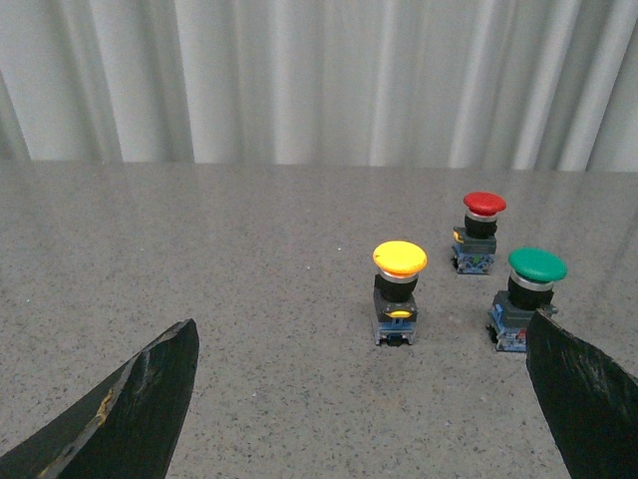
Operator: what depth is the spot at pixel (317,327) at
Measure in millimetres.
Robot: 327 mm.
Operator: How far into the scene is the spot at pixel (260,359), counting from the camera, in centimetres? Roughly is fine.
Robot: 30 cm.
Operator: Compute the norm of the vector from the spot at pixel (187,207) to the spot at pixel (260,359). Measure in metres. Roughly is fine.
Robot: 0.31 m.
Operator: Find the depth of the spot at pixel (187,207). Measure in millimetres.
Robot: 543 mm.
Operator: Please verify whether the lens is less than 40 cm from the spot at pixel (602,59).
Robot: No.
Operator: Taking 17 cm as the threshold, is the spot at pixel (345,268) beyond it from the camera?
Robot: Yes.
